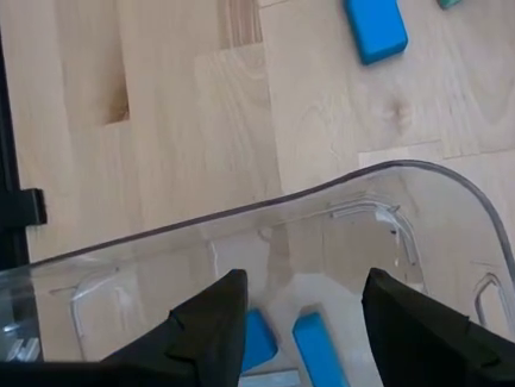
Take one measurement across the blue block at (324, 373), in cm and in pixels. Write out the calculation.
True size ≈ 1.7 cm
Edges: (311, 379), (340, 368)
Size in pixels = √((340 − 311)² + (379 − 368)²) = 31 px
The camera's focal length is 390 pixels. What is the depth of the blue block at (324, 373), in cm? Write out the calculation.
Distance from the camera = focal length × true size / size in pixels = 390 × 1.7 / 31 = 21.4 cm
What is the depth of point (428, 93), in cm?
21.9
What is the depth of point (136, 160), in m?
0.25
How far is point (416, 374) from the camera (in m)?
0.08
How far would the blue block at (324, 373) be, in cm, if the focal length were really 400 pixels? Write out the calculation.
Distance from the camera = focal length × true size / size in pixels = 400 × 1.7 / 31 = 21.9 cm
